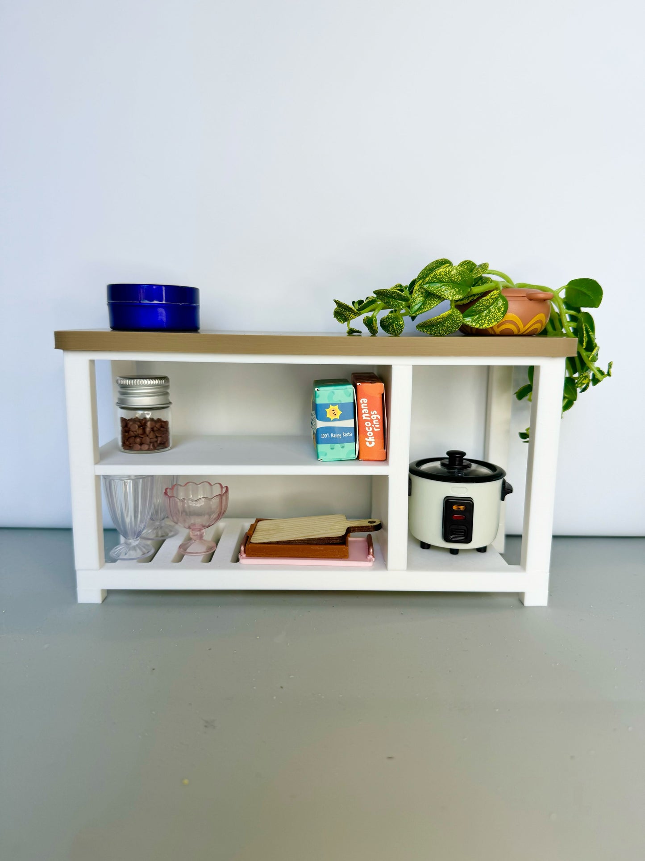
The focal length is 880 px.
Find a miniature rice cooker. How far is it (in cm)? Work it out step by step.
Location: (456, 501)
Edge pixels: (409, 497), (499, 506)
Size in pixels = sqrt((499 - 409)^2 + (506 - 497)^2) = 90 px
Physical size: about 4.3 cm
Depth = focal length * physical size / size in pixels = 880 * 4.3 / 90 = 42.0 cm
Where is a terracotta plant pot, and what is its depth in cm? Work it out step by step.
Location: (518, 313)
Edge pixels: (461, 330), (552, 298)
Size in pixels = sqrt((552 - 461)^2 + (330 - 298)^2) = 96 px
Physical size: about 4.4 cm
Depth = focal length * physical size / size in pixels = 880 * 4.4 / 96 = 40.3 cm
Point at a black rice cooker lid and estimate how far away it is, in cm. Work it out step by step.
Location: (456, 468)
Edge pixels: (409, 466), (505, 472)
Size in pixels = sqrt((505 - 409)^2 + (472 - 466)^2) = 96 px
Physical size: about 4.6 cm
Depth = focal length * physical size / size in pixels = 880 * 4.6 / 96 = 42.2 cm
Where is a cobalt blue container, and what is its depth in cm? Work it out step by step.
Location: (153, 307)
Edge pixels: (107, 306), (199, 310)
Size in pixels = sqrt((199 - 107)^2 + (310 - 306)^2) = 92 px
Physical size: about 4.1 cm
Depth = focal length * physical size / size in pixels = 880 * 4.1 / 92 = 39.2 cm
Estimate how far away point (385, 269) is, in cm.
47.3
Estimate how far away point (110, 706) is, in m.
0.33
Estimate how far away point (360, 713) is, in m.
0.33
